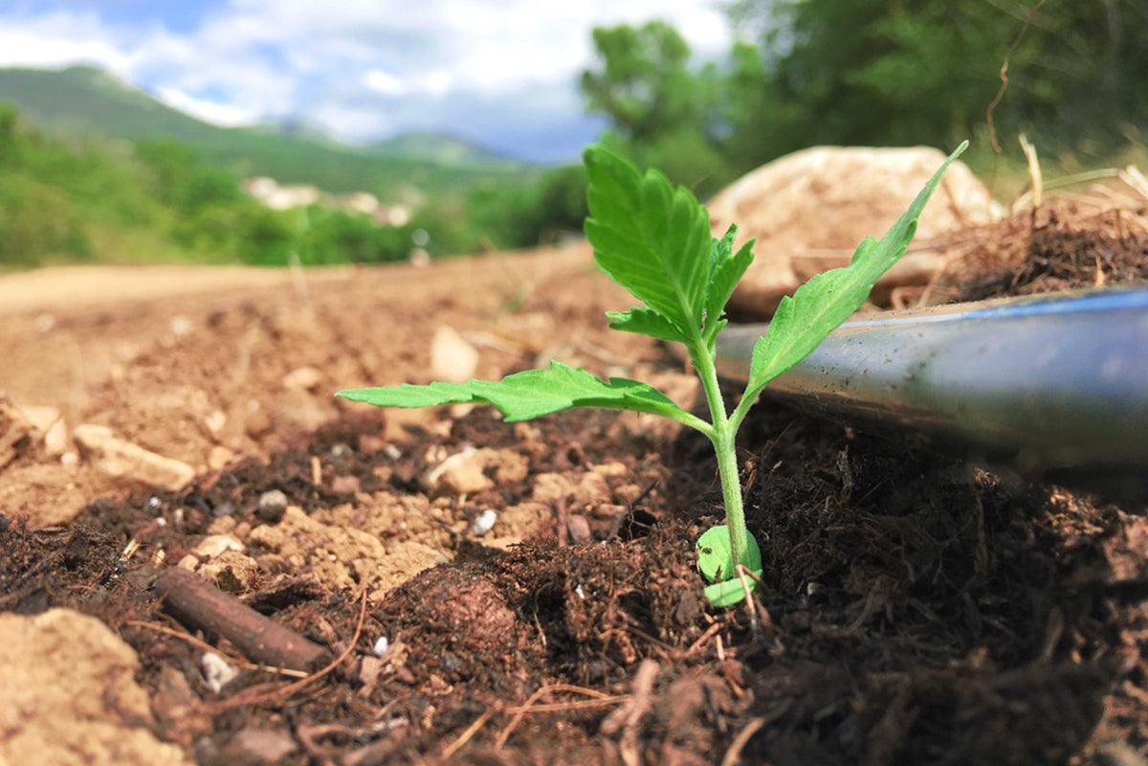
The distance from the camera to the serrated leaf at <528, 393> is 6in.
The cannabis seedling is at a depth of 6in.
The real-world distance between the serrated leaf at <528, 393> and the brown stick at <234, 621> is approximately 2in.
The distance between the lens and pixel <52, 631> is 6in.
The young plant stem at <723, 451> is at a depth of 6in.
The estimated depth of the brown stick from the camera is 7in.
